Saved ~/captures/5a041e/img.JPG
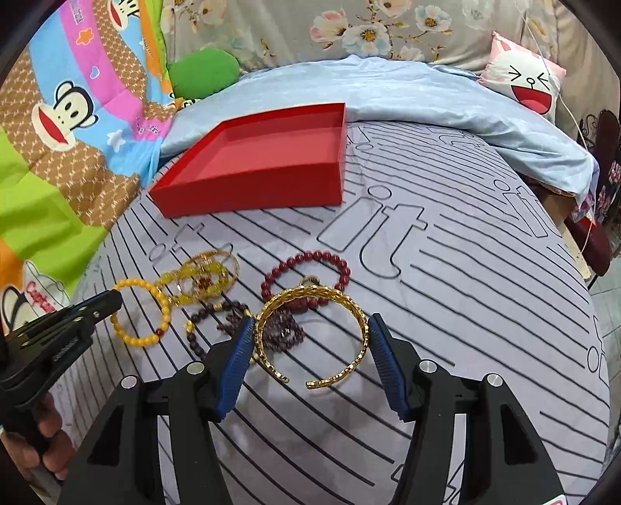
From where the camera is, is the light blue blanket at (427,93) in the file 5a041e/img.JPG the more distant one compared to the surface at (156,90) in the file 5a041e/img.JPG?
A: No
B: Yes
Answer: A
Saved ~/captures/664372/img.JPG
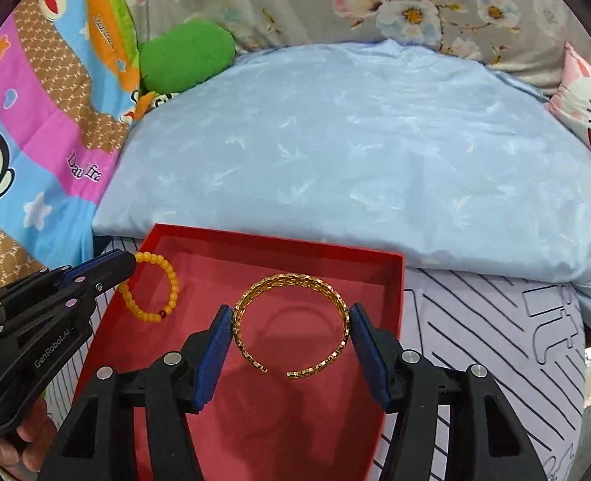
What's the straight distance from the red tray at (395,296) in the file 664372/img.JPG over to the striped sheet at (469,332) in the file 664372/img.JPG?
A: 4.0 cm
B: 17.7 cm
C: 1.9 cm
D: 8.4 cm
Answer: D
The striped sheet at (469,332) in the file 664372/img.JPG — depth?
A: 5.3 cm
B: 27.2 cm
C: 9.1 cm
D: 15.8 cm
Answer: D
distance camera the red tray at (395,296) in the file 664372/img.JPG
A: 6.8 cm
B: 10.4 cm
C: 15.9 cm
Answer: C
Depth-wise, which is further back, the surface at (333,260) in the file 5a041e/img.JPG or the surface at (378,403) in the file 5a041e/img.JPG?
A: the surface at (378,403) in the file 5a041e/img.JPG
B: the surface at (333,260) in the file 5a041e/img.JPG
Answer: B
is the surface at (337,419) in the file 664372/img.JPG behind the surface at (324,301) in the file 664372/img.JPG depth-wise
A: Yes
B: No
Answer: B
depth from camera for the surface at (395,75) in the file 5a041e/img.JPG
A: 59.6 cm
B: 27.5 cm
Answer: A
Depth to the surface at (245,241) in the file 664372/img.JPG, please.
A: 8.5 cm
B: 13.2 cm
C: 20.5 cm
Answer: C
